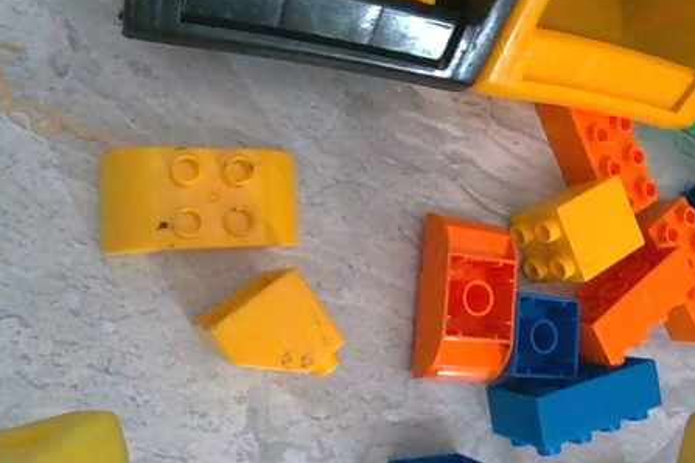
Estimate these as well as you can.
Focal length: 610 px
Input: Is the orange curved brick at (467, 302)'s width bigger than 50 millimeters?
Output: no
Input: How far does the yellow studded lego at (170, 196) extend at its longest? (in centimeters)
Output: It comes to about 6.0 centimeters.
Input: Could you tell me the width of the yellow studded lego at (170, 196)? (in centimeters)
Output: 3.1 centimeters wide.
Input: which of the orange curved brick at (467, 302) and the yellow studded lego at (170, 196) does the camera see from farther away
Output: The orange curved brick.
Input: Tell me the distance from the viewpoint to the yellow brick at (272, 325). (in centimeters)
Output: Approximately 18.1 centimeters.
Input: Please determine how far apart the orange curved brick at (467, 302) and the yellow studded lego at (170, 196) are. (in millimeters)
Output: roughly 112 millimeters
